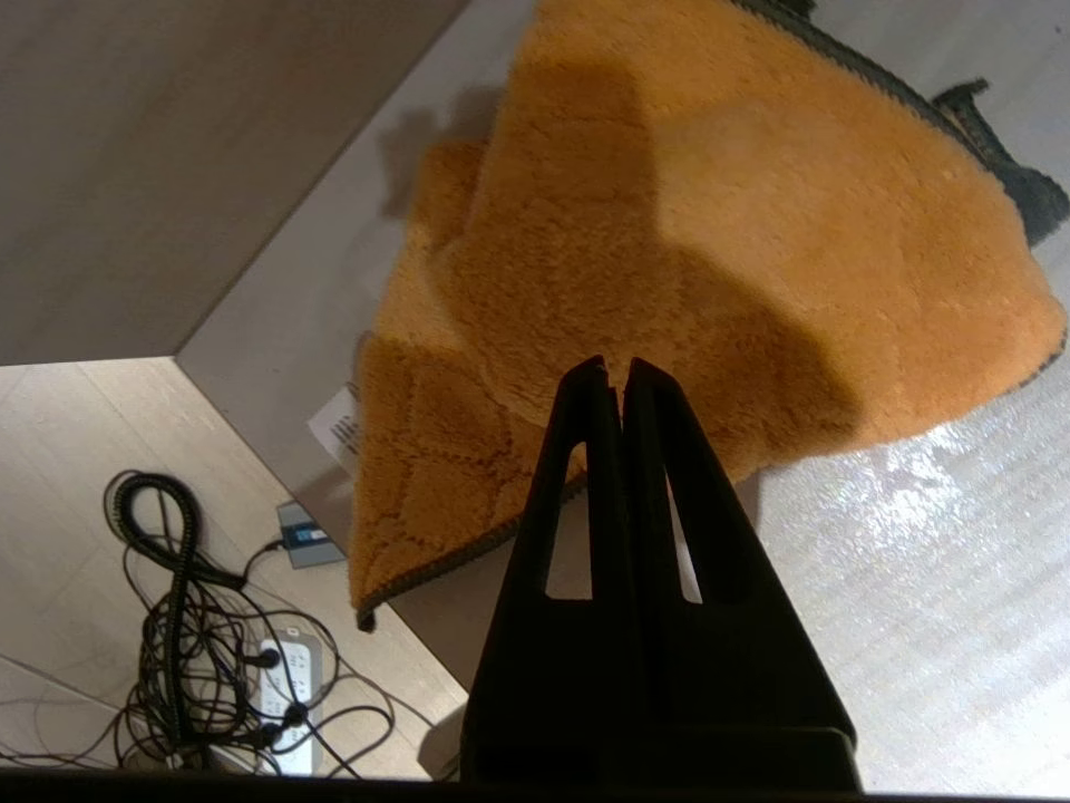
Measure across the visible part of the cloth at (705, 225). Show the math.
Real size ≈ 18.2 cm
Edges: (363, 344), (988, 128)
Size in the image = √((988 − 363)² + (344 − 128)²) = 661 px
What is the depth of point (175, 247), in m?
0.216
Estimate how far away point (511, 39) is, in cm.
21.7
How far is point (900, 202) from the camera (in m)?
0.156
